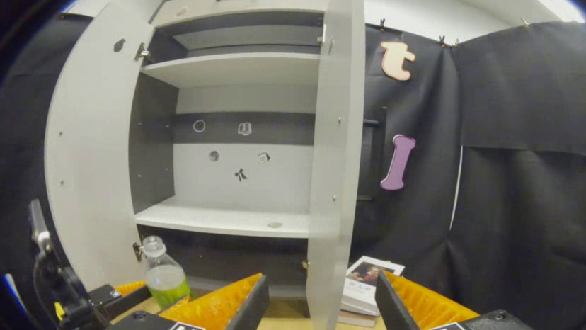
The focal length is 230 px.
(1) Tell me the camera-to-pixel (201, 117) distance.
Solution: 734 mm from the camera.
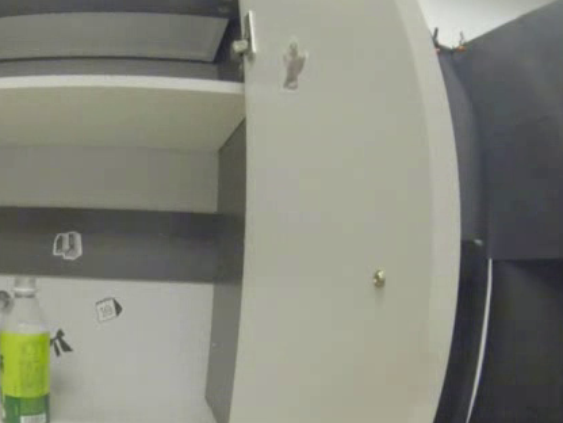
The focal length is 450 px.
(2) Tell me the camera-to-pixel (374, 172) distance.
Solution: 210 mm from the camera.
